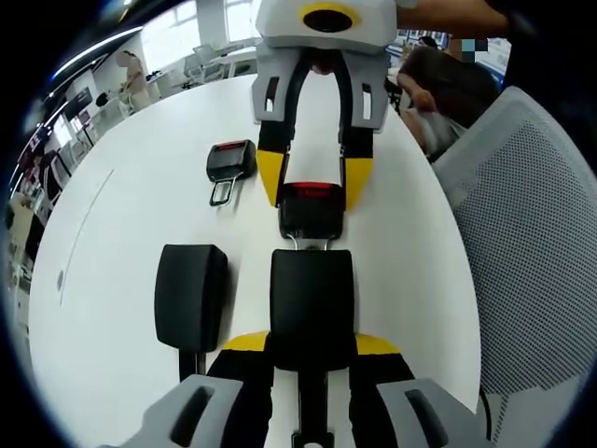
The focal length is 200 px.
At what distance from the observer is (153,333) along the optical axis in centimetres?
11.8

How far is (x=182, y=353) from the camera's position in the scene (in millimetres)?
103

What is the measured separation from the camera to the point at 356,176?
0.145 metres

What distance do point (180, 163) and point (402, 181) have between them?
0.285 metres

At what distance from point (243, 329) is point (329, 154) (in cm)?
20.2

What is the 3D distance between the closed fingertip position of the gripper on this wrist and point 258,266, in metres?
0.066

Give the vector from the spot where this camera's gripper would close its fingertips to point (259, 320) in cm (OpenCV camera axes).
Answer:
(-3.8, 0.1, 1.6)

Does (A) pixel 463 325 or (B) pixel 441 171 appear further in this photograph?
(B) pixel 441 171

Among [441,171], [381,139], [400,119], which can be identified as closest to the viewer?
[441,171]

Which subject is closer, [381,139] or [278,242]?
[278,242]

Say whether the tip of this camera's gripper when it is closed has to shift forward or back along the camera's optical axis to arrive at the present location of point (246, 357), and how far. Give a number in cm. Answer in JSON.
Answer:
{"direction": "back", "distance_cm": 4.1}

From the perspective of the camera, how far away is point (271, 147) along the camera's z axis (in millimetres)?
137

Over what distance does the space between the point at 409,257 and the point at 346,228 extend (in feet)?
0.206

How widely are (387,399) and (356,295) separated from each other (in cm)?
9.8

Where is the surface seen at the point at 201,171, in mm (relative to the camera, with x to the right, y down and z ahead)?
(-128, -81, 206)

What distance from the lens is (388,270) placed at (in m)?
0.151

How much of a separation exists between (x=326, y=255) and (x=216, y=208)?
0.124 m

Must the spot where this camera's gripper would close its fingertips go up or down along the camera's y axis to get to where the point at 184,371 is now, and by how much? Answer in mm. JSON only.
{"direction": "down", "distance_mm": 38}

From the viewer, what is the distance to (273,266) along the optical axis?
11.5 cm

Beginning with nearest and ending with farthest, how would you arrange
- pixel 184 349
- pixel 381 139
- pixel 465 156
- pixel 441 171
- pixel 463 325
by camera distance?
1. pixel 184 349
2. pixel 463 325
3. pixel 465 156
4. pixel 441 171
5. pixel 381 139

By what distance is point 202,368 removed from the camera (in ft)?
0.355

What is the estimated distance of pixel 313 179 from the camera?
7.75 inches

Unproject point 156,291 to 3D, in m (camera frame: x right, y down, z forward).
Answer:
(-0.107, 0.038, 0.107)

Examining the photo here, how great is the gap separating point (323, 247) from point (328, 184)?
0.052 meters

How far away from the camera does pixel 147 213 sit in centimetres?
17.7

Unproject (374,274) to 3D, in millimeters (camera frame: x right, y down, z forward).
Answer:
(54, 30, 150)
